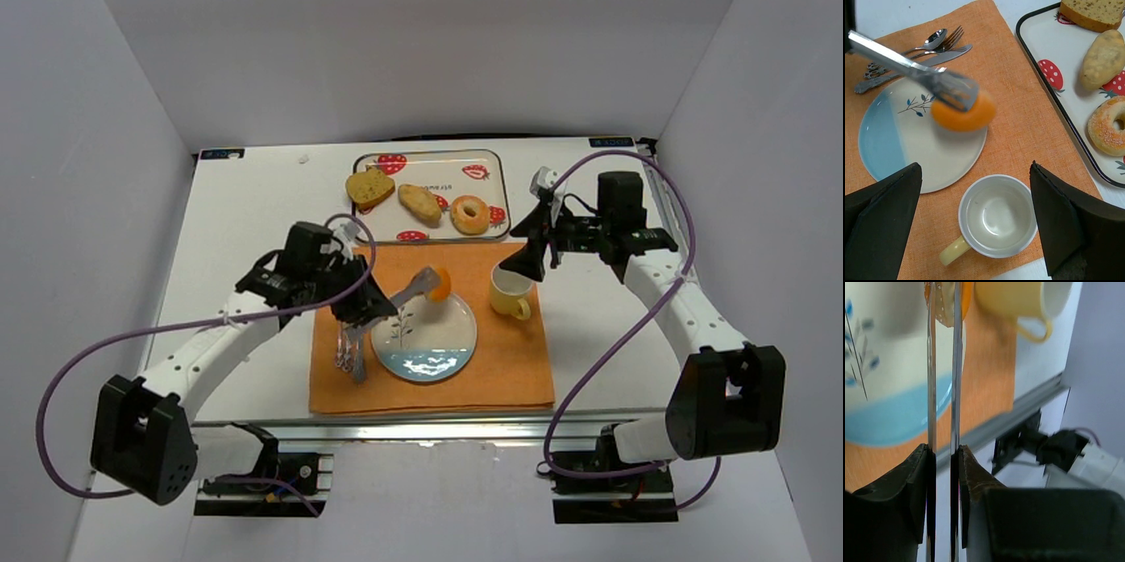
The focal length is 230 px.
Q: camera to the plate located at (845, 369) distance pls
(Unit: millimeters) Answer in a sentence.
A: The plate located at (845, 369) sits about 218 mm away.
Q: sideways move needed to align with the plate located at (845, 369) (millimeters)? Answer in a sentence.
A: My estimate is 97 mm to the left.
